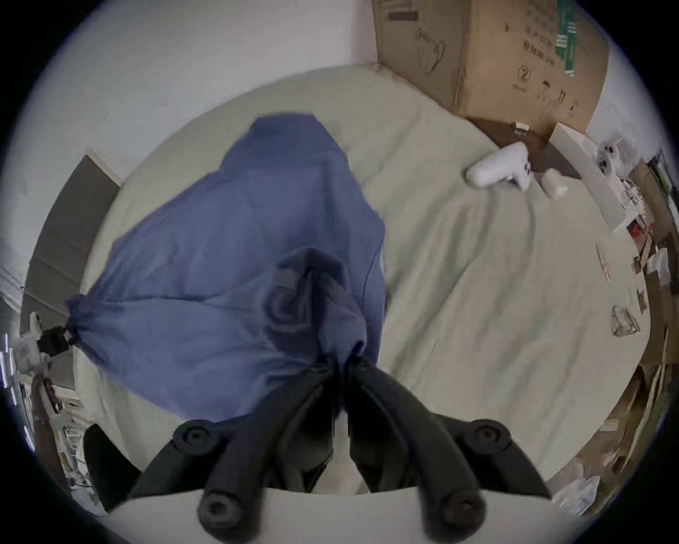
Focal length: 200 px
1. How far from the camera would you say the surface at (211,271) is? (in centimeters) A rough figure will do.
Around 19 cm
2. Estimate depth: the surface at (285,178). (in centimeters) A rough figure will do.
Around 22 cm
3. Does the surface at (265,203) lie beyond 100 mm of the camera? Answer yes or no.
Yes
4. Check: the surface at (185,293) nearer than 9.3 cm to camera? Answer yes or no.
No
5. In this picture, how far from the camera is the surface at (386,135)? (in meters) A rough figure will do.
Around 0.26 m
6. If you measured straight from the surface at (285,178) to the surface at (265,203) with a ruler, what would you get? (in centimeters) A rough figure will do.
Around 4 cm
